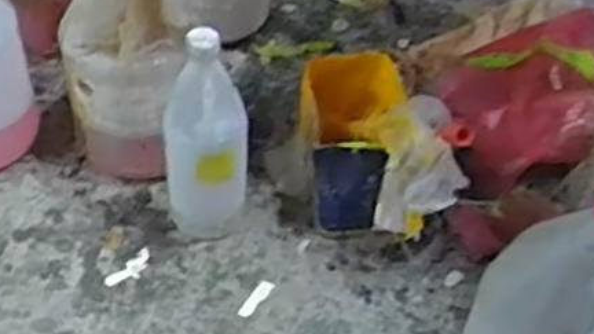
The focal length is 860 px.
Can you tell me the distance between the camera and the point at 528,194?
0.99 metres

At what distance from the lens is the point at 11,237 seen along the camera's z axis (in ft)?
3.06

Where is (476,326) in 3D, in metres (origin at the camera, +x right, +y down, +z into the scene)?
(0.169, 0.150, 0.813)

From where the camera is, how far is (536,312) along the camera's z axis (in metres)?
0.75

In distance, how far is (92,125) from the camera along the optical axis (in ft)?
3.08

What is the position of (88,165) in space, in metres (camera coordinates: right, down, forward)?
(-0.246, -0.002, 1.004)

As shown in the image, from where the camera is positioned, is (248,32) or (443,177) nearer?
(443,177)

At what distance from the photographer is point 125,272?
2.971 ft

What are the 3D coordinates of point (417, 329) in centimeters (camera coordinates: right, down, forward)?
(12.2, 16.5, 87.4)

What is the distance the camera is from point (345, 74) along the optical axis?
39.64 inches

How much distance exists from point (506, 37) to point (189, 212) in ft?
1.55

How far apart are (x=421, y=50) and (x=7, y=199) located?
0.57 meters

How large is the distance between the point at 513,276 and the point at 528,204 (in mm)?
210

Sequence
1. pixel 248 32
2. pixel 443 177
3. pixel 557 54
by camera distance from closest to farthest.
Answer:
pixel 443 177 → pixel 557 54 → pixel 248 32

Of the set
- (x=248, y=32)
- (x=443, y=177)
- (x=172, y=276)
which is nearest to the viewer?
(x=443, y=177)

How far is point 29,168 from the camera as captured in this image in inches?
39.53

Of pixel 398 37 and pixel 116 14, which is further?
pixel 398 37

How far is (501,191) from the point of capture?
3.234ft

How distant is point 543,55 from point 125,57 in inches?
19.38

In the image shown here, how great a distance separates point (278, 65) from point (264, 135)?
0.483ft

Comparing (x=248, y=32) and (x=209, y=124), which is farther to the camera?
(x=248, y=32)

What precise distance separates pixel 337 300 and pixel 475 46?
16.64 inches

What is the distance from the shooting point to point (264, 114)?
1.09 m
